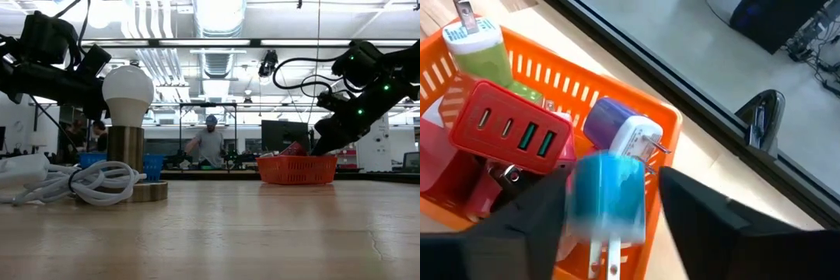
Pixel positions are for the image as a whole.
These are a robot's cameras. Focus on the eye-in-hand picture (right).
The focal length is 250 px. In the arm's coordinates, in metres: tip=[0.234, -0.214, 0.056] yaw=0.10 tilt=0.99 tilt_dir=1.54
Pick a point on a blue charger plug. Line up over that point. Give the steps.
Blue charger plug: at (607, 197)
Where the gripper would land: (619, 184)
Gap right in the image ≈ -0.005 m
Gap up in the image ≈ -0.007 m
Image right, in the arm's axes = (cos(yaw), sin(yaw)) = (cos(0.10), sin(0.10)) = (0.995, 0.100)
Image up, in the arm's axes = (-sin(yaw), cos(yaw)) = (-0.100, 0.995)
Move = gap right × image right + gap up × image up = -0.005 × (0.995, 0.100) + (-0.007) × (-0.100, 0.995) = (-0.004, -0.007) m
Goal = tip + move = (0.234, -0.214) + (-0.004, -0.007) = (0.230, -0.221) m
Distance to move = √((-0.004)² + (-0.007)²) = 0.008 m
Lined up to begin with (within 0.02 m)? 0.008 < 0.02, so yes
